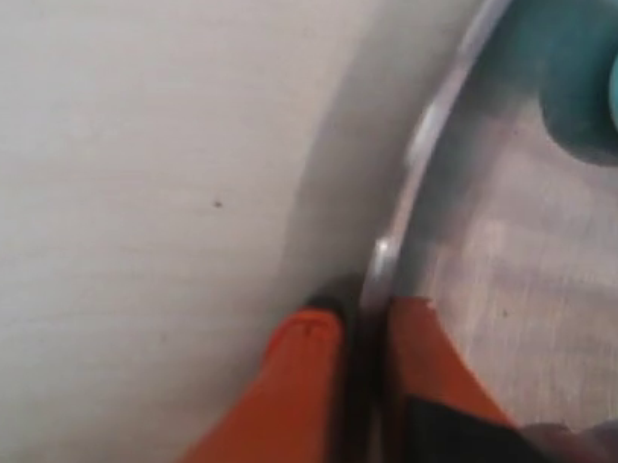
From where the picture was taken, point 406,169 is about 11.5 cm away.
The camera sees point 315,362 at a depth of 9.6 cm.
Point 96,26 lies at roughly 10.4 cm from the camera.
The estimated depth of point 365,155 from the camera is 12.0 cm.
